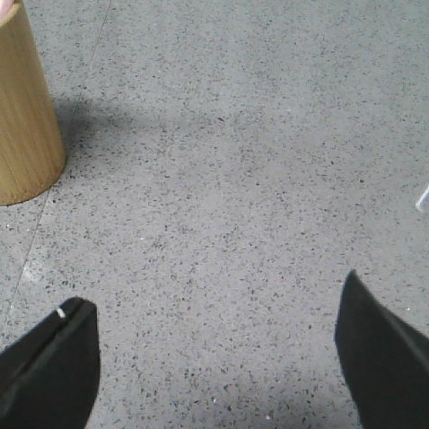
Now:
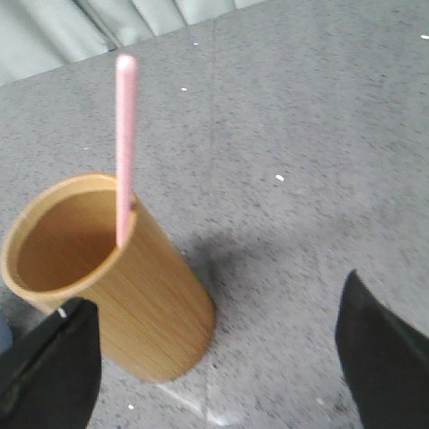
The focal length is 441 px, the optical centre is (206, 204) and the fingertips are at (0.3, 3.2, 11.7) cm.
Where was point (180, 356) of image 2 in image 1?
[23, 180]
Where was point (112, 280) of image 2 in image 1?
out of view
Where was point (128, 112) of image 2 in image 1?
out of view
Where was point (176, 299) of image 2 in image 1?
[34, 117]
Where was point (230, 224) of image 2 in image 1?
[101, 96]
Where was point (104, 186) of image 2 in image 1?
out of view
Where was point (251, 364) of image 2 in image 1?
[89, 205]
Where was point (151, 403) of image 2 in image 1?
out of view
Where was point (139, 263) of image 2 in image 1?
[9, 53]
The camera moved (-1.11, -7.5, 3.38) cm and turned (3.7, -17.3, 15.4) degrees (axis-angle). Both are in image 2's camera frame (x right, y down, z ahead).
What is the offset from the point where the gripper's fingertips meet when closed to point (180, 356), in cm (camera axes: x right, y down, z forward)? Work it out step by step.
Match in image 1: (23, 180)
Lens distortion: small
Corrected for the turn = (23, 180) rotated by (-3.7, 17.3, -15.4) degrees = (168, 238)
Shift in y = 238 − 356 = -118 px
Pixels from centre = 238 − 204 = 34 px
Depth = (focal length × move down − pixels from centre × move ahead) ÷ shift = (441 × (-7.5) − 34 × 3.38) ÷ (-118) = (-3307.5 − 114.92) ÷ (-118) = -3422.42 ÷ (-118) = 29.0 cm
Right of the camera = (x − centre x) × depth ÷ focal length = (180 − 206) × 29.0 ÷ 441 = -1.7 cm
Down from the camera = (y − centre y) × depth ÷ focal length = (356 − 204) × 29.0 ÷ 441 = 10.0 cm
Offset = (right, down, depth) − fingertips = (-1.7, 10.0, 29.0) − (0.3, 3.2, 11.7) = (-2.0, 6.8, 17.3) cm
Is that point where the fingertips would close? no
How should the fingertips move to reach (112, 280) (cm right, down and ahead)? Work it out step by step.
Match in image 1: out of view, so can't triangulate
Estimated depth ≈ 21.9 cm
Right of the camera = (x − centre x) × depth ÷ focal length = (112 − 206) × 21.9 ÷ 441 = -4.7 cm
Down from the camera = (y − centre y) × depth ÷ focal length = (280 − 204) × 21.9 ÷ 441 = 3.8 cm
Offset = (right, down, depth) − fingertips = (-4.7, 3.8, 21.9) − (0.3, 3.2, 11.7) = (-5.0, 0.6, 10.2) cm
Is that point where the fingertips would close? no
